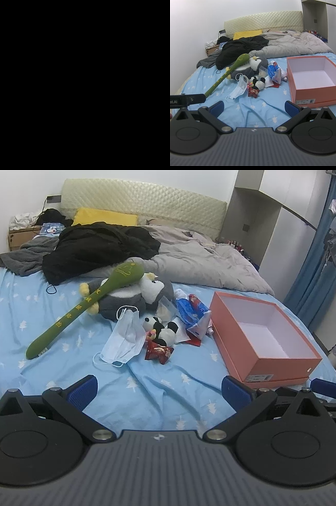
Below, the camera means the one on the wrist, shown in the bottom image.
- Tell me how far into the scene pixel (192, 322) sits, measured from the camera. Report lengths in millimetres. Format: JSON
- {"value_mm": 579}
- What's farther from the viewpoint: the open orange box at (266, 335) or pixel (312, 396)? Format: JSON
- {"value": "open orange box at (266, 335)"}
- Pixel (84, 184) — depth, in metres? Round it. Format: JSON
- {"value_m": 1.35}
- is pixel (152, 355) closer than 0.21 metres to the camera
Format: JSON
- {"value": false}
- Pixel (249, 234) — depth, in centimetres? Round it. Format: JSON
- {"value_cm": 201}
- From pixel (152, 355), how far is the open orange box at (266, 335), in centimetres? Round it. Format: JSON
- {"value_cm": 51}
